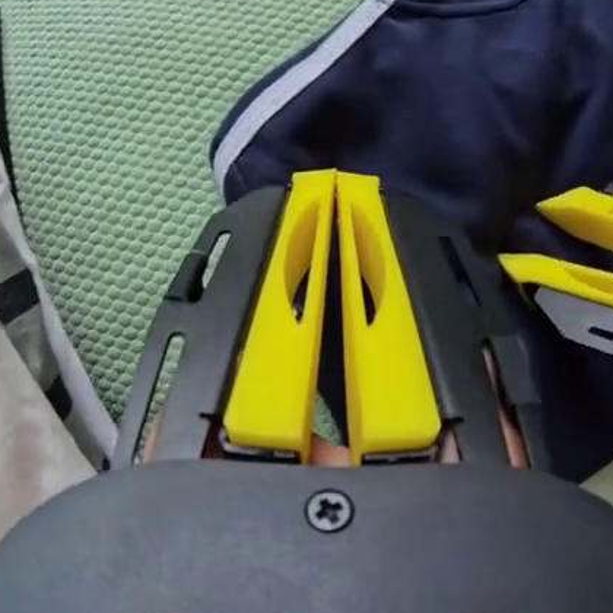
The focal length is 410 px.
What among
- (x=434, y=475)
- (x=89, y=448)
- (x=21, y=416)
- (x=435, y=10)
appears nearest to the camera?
(x=434, y=475)

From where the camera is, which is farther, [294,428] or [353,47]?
[353,47]

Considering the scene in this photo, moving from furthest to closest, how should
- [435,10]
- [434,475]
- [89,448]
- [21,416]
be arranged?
[435,10] > [89,448] > [21,416] > [434,475]

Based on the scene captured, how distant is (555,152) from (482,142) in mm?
52

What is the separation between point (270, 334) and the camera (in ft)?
0.271

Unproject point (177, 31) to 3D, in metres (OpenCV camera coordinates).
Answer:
(-0.082, -0.160, 0.203)

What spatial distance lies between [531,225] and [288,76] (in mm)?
156

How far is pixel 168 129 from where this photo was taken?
0.208 metres

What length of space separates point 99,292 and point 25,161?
0.095 metres

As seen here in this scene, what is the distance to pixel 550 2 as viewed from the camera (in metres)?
0.184

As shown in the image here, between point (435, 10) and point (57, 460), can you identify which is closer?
point (57, 460)

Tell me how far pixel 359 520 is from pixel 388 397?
0.081ft

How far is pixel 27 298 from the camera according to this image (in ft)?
0.436

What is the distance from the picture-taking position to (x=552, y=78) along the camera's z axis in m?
0.187

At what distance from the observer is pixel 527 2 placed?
0.613 ft

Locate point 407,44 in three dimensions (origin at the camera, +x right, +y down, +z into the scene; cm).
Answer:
(5.6, -14.1, 18.9)

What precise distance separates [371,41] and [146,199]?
151mm

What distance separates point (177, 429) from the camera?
7.0 centimetres

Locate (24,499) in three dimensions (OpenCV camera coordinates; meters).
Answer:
(-0.092, 0.069, 0.114)

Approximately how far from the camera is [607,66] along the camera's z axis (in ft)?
0.605

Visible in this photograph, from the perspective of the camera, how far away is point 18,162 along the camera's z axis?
20.7 cm

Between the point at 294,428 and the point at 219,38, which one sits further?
the point at 219,38

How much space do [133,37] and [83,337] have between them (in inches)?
7.13
